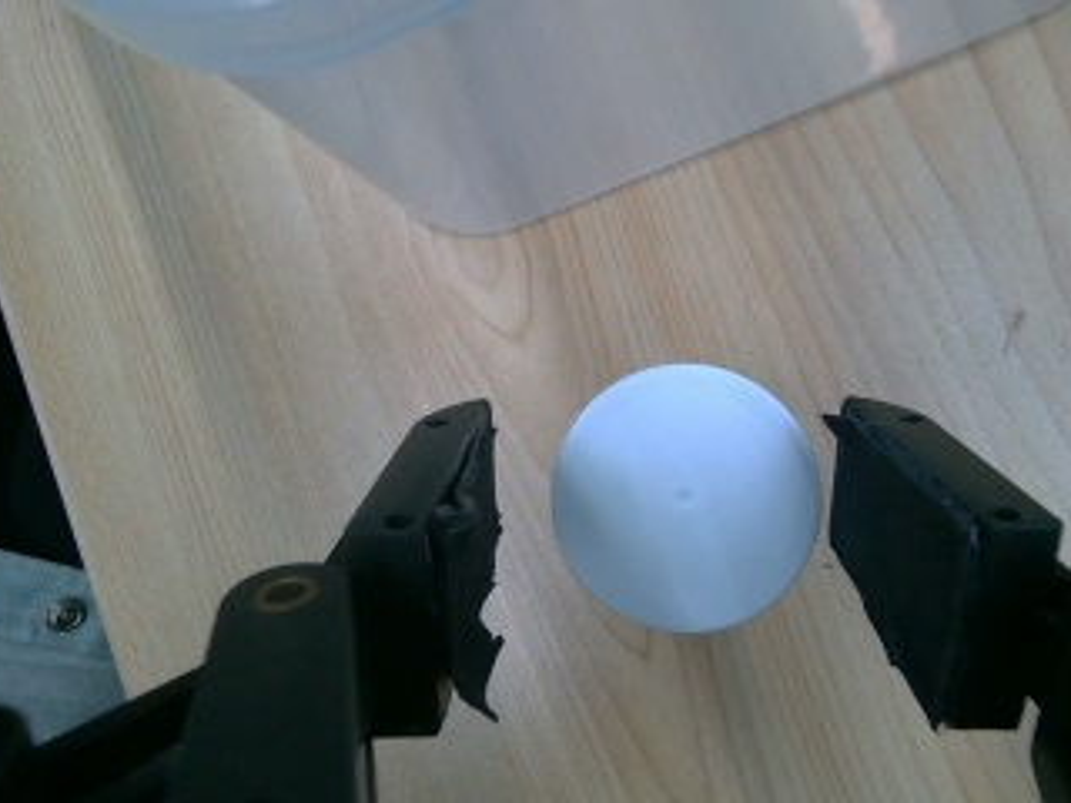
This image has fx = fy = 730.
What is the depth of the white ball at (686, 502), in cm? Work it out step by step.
Actual size: about 3.9 cm
Edge pixels: (686, 366), (686, 630)
Size in pixels = 630 - 366 = 264 px
Distance from the camera = focal length * actual size / size in pixels = 730 * 3.9 / 264 = 10.8 cm
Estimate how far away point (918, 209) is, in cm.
15.9
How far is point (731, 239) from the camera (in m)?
0.162
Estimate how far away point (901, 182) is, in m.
0.159
